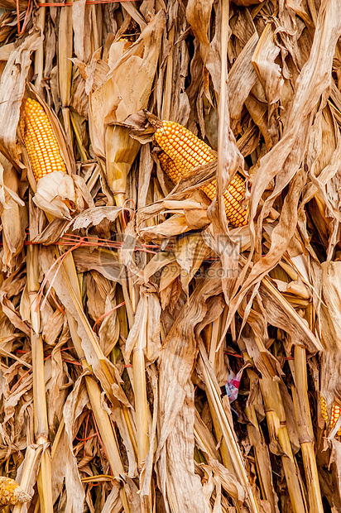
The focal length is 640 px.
The corn cob with exposed kernels at (193, 157) is how far from the camera in m? Just the number.
0.801
What is the true 3D distance from the corn cob with exposed kernels at (193, 157) to the corn stalk stem at (40, 379) in m? Just the number.
0.348
how far between the spot at (338, 255) and the spot at (46, 379)
[m] Just the number.
0.424
Measure the spot at (142, 411) to the spot at (216, 238), straight line. [m] Just the number.
0.231
